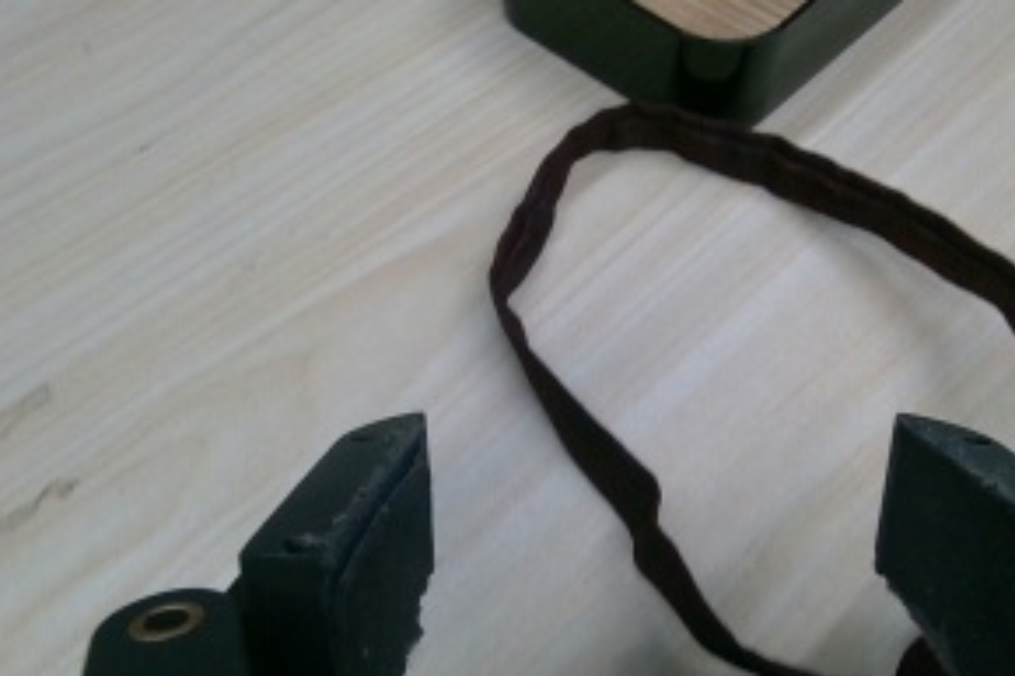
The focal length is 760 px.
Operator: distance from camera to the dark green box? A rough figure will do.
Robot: about 202 mm
